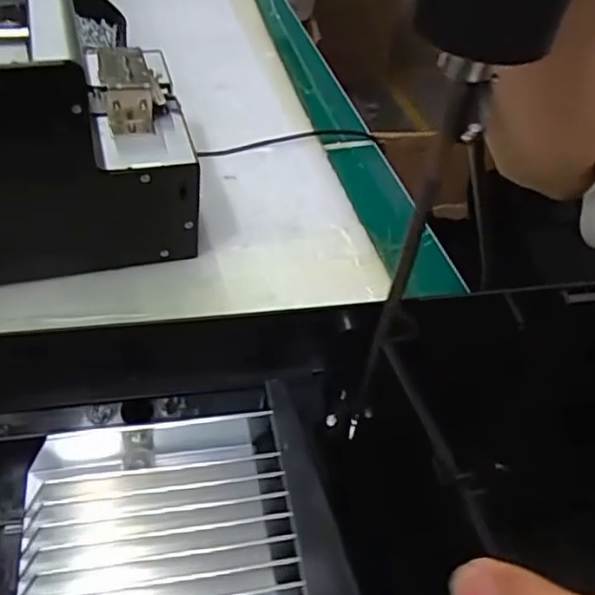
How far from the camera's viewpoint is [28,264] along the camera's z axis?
1.203 ft

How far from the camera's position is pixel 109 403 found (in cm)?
22.3

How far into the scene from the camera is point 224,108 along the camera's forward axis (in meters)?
0.529

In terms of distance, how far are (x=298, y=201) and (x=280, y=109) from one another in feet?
0.370

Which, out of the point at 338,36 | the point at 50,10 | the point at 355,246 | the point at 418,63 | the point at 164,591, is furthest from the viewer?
the point at 418,63

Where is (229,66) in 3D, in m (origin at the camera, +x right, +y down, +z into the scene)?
(-0.058, -0.198, 0.545)

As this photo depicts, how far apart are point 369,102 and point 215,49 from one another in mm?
1416

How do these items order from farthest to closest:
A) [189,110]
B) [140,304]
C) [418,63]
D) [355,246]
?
[418,63]
[189,110]
[355,246]
[140,304]

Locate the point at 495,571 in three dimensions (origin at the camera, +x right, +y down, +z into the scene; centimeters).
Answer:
(4.7, 6.4, 16.2)

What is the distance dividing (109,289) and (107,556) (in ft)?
0.691

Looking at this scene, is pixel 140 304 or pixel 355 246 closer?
pixel 140 304

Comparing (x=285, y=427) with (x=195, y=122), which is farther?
(x=195, y=122)

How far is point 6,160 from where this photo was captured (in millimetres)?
313

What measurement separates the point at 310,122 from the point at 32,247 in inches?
9.85

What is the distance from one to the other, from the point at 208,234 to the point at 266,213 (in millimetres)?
45

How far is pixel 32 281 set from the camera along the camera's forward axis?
37.5 cm

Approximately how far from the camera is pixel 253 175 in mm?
462

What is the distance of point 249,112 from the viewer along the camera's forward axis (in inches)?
20.68

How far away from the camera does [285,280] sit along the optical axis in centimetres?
39.9

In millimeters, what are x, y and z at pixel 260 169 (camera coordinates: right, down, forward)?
(-28, -93, 467)

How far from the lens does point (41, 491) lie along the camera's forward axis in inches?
7.87

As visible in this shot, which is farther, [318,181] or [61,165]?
[318,181]

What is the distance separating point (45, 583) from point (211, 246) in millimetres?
251
